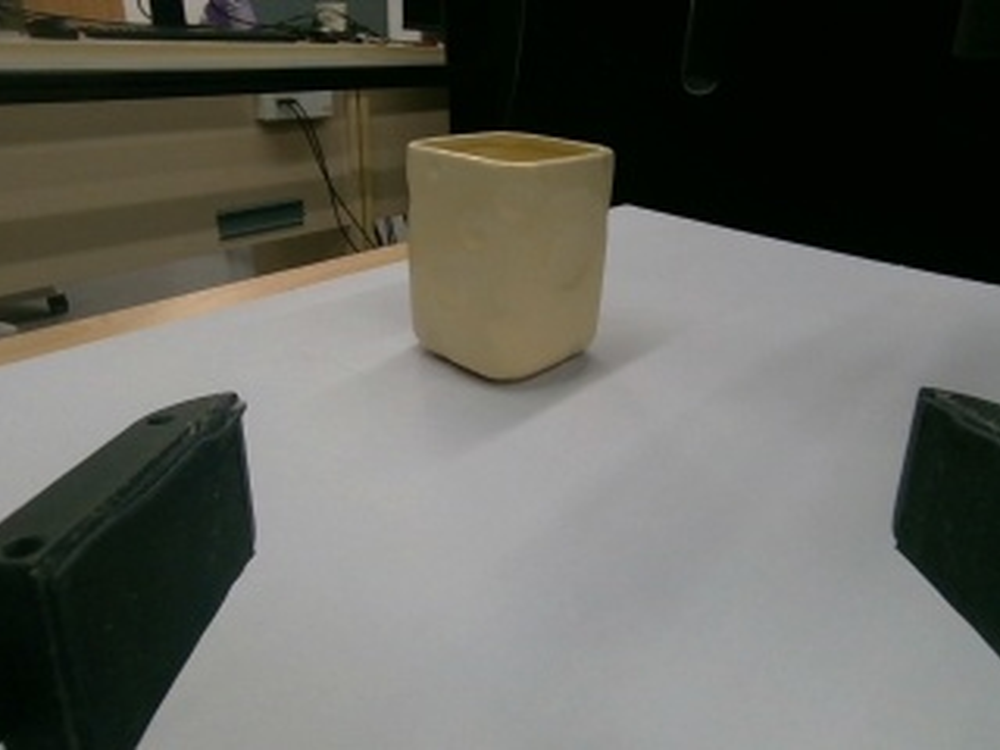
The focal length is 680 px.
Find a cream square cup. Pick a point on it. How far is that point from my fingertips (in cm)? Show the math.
Where the fingertips would meet: pixel (562, 414), depth ≈ 11.2 cm
Cream square cup: pixel (507, 189), depth ≈ 29.3 cm
Forward = object depth − fingertip depth = 29.3 − 11.2 = 18.1 cm
Right of the fingertips ≈ -0.6 cm
Down from the fingertips ≈ -8.7 cm
Distance = √(forward² + right² + down²) = √(18.1² + (-0.6)² + (-8.7)²) = 20.1 cm
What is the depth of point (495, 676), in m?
0.187
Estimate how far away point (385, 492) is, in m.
0.262
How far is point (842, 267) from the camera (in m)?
0.549
